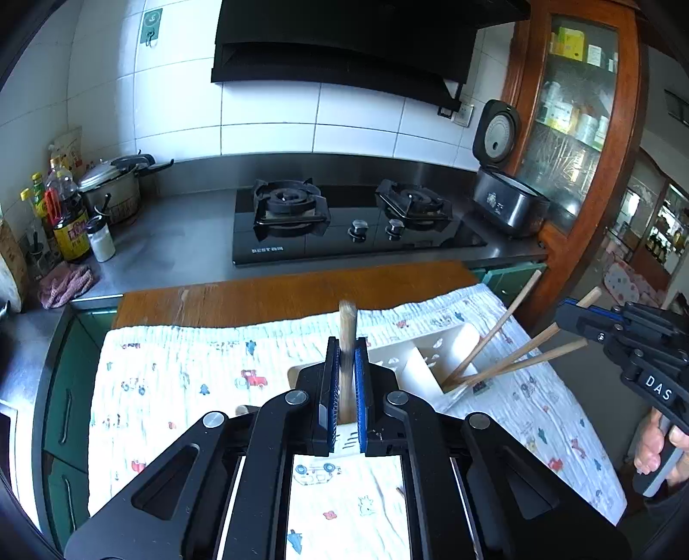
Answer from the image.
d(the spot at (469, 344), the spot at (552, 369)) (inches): 12.8
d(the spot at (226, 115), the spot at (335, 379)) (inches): 36.3
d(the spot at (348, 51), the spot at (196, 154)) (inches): 24.3
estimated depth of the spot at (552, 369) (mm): 389
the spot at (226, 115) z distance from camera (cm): 69.1
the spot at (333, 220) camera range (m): 0.740
